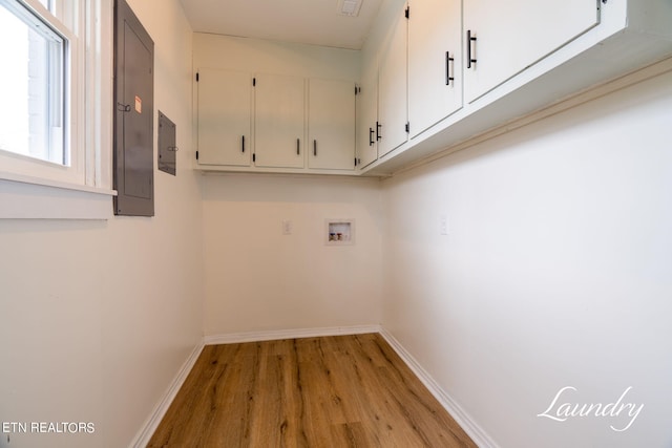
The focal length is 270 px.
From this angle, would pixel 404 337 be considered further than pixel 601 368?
Yes

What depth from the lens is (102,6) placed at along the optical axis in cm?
107

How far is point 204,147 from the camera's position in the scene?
227 cm

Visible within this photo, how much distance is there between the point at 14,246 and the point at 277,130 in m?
1.89

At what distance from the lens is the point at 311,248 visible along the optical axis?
2691 millimetres

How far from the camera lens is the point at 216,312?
2.54 m

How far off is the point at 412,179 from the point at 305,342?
5.78ft

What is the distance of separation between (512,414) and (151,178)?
214 cm

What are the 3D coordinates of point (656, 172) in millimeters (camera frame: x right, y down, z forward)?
(915, -147, 776)

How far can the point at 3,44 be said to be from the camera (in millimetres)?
773

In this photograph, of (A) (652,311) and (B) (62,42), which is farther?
(B) (62,42)

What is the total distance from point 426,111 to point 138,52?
1.46 metres

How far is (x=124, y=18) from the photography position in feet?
3.94

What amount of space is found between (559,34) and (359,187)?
2.07m

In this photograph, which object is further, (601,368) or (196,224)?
(196,224)

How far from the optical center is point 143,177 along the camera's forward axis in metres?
1.39

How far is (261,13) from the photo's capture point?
6.72 feet

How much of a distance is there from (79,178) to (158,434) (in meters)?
1.38

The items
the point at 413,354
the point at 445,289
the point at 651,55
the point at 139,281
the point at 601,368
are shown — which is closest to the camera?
the point at 651,55

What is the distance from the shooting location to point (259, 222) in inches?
102

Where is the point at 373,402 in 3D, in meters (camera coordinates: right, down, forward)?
(0.24, 1.14, 1.73)

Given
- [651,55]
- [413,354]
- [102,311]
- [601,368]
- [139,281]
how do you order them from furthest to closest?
1. [413,354]
2. [139,281]
3. [102,311]
4. [601,368]
5. [651,55]

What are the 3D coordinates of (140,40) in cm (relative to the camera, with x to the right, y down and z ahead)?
(-97, -91, 135)
